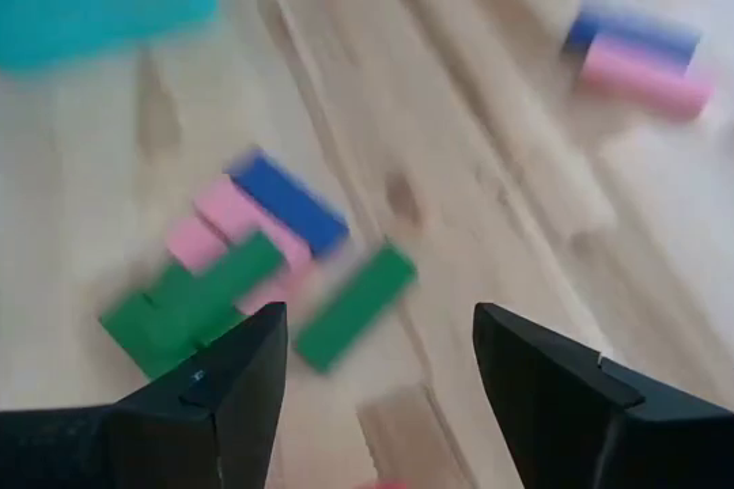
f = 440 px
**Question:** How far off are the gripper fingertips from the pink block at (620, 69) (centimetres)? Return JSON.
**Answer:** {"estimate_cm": 26.0}

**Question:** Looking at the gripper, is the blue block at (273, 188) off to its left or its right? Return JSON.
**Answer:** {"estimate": "left"}

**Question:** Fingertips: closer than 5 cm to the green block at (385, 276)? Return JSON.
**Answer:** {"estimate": false}

